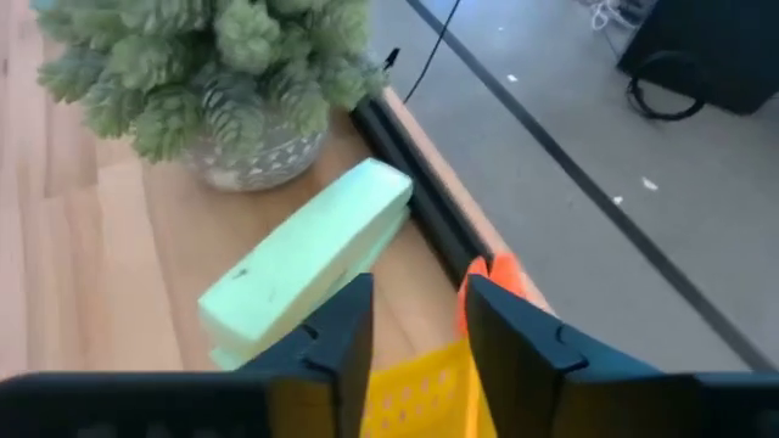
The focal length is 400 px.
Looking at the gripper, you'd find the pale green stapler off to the left in this shot.
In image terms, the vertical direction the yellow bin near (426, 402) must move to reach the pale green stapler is up.
